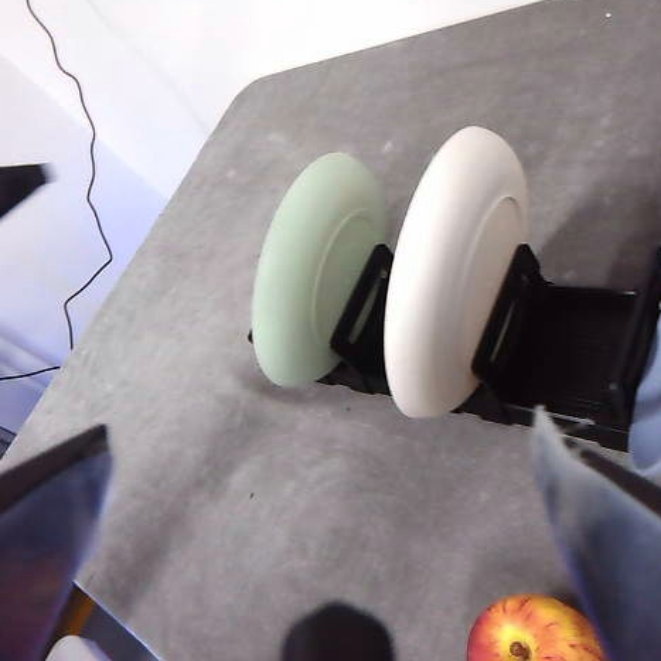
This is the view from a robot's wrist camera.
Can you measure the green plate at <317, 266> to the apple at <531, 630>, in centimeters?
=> Estimated: 27.0 cm.
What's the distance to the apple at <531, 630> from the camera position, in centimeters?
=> I'd say 34.6 cm.
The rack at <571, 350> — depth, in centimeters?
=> It's about 48.0 cm away.
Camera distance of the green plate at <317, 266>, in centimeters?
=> About 47.3 cm from the camera.
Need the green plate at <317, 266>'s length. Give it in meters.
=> Somewhere around 0.185 m.
